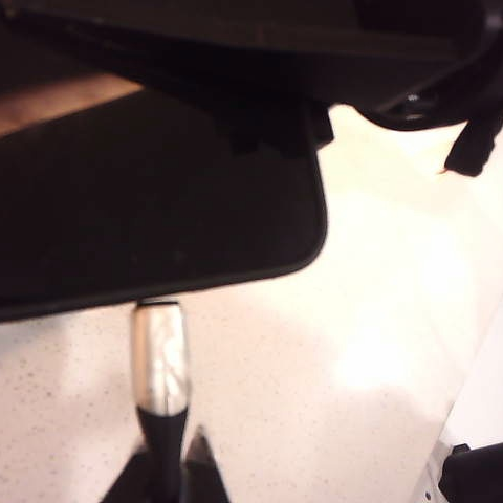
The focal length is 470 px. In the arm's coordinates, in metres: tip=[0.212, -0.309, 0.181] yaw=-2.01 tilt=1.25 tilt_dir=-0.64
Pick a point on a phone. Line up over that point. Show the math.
Phone: at (109, 200)
Going straight down, the gripper lands: below the image
Error right in the image ≈ -0.030 m
Error up in the image ≈ 0.029 m
Image right, in the arm's axes = (cos(yaw), sin(yaw)) = (cos(-2.01), sin(-2.01)) = (-0.425, -0.905)
Image up, in the arm's axes = (-sin(yaw), cos(yaw)) = (0.905, -0.425)
Move = error right * image right + error up * image up = -0.030 * (-0.425, -0.905) + 0.029 * (0.905, -0.425) = (0.039, 0.015) m
New position = tip + move = (0.212, -0.309) + (0.039, 0.015) = (0.251, -0.294) m
Length of the move = sqrt(0.039^2 + 0.015^2) = 0.042 m
Lined up before the move (within 0.02 m)? 0.042 >= 0.02, so no
